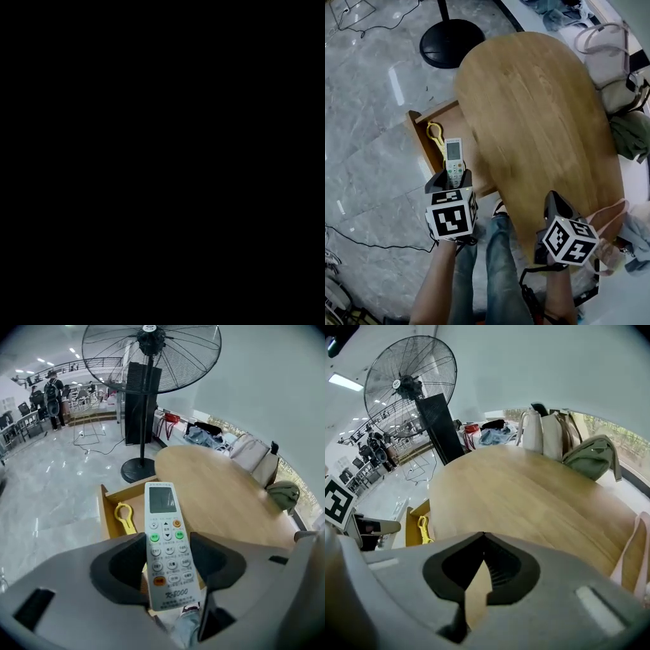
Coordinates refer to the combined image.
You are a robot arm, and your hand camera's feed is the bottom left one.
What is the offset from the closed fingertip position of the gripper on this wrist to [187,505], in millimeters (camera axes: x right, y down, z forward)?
(46, -9, 114)

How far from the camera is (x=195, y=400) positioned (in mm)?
783

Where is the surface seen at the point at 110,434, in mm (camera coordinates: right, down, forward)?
(-942, -941, 1496)

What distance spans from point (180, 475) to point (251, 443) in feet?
1.724

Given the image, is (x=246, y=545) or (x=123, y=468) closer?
(x=246, y=545)

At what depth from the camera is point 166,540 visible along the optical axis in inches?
3.63

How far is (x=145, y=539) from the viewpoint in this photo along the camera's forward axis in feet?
0.302

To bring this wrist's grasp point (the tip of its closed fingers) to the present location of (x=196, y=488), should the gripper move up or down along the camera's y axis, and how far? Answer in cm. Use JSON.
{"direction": "up", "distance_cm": 5.0}

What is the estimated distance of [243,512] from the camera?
0.765 feet

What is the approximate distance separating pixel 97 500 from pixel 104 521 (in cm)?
58.4

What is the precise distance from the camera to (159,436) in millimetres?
1331

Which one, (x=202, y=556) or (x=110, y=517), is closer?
(x=202, y=556)

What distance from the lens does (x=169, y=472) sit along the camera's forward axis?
0.982 feet

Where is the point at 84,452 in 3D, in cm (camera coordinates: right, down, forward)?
(-106.3, -47.5, 106.8)

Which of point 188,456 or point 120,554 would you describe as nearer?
point 120,554

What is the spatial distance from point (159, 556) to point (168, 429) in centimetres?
126.6

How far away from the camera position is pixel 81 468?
86.3 centimetres

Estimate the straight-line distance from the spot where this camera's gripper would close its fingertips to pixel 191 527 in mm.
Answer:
97

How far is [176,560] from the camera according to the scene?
0.261 feet

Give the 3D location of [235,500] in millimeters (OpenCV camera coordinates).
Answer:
(233, 45, 259)

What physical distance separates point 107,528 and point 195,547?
0.208 meters

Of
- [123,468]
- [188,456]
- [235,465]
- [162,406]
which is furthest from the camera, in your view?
[162,406]

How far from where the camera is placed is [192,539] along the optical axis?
8.7cm

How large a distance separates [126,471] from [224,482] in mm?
815

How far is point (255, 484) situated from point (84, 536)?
40.24 inches

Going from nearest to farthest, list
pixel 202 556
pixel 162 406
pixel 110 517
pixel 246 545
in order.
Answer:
pixel 246 545, pixel 202 556, pixel 110 517, pixel 162 406

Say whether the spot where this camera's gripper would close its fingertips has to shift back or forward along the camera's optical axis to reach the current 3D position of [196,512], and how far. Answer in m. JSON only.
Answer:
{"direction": "forward", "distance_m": 0.104}
